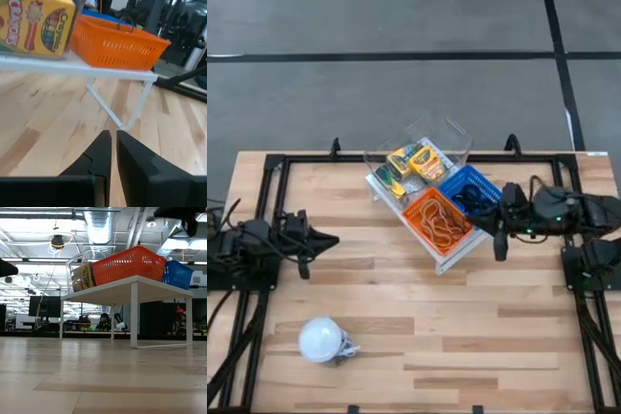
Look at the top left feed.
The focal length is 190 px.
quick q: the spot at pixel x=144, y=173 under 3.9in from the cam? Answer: yes
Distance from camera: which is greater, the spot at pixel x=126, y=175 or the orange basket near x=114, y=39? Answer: orange basket near x=114, y=39
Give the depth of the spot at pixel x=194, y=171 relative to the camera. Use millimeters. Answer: 358
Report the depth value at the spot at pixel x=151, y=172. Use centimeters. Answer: 6.1
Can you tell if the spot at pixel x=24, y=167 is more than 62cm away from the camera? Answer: no
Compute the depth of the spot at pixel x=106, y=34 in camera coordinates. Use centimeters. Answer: 25.5
